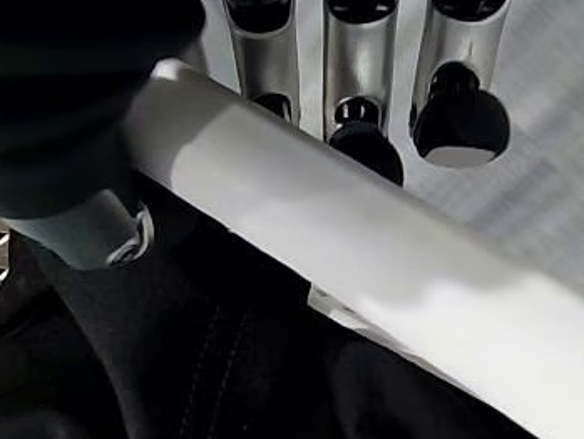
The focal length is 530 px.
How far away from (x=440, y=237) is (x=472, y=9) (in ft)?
0.178

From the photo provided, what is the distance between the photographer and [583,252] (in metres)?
0.591

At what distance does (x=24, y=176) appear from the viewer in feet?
0.236

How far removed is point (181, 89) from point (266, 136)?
19 mm

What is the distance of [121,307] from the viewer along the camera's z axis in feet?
0.377

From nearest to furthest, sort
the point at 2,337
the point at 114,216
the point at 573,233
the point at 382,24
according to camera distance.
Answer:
the point at 114,216 → the point at 382,24 → the point at 2,337 → the point at 573,233

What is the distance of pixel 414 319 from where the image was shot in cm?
8.4

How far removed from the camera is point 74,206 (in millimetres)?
84

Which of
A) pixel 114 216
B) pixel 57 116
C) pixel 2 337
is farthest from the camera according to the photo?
pixel 2 337

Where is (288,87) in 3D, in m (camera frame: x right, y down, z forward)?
(-0.001, -0.035, 0.144)

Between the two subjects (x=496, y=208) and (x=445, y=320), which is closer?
(x=445, y=320)

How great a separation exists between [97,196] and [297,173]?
0.109 ft

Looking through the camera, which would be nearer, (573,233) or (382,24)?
(382,24)

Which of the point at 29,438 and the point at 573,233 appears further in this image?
the point at 573,233

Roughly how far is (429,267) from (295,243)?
23 mm

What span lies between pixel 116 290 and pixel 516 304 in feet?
0.265

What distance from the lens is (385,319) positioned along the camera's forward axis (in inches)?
3.41

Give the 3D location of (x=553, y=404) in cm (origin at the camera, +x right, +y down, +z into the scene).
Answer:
(3.8, 2.7, 7.6)

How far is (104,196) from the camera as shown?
0.088 m

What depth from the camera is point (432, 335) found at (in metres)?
0.083

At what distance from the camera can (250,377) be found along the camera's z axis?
118 mm

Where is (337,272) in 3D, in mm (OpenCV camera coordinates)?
(8, 9, 89)
